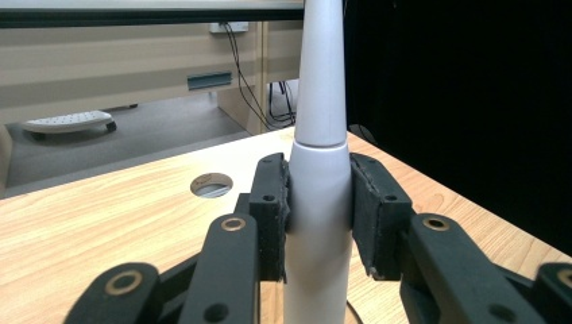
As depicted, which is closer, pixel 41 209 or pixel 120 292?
pixel 120 292

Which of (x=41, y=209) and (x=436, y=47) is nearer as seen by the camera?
(x=41, y=209)

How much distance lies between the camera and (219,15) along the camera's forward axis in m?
0.965

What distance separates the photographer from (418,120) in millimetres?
1068

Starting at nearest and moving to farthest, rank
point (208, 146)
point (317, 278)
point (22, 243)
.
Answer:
point (317, 278) → point (22, 243) → point (208, 146)

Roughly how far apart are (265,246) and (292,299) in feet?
0.158

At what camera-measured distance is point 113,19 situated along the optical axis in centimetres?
80.4

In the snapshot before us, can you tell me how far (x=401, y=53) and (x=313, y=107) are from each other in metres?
1.152

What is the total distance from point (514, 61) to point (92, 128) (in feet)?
6.458

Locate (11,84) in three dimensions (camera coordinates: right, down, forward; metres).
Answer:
(-0.940, -0.266, 0.996)

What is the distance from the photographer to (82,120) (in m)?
1.568

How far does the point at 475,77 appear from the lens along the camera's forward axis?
841 mm

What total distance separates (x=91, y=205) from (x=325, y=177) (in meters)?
0.312

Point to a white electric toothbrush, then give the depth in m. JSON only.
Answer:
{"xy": [321, 168], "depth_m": 0.091}

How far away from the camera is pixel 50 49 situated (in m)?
1.006

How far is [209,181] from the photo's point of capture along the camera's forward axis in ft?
1.169

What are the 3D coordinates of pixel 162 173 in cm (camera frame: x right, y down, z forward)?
(-15.5, 1.4, 36.5)

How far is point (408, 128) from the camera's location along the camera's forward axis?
112.9 centimetres
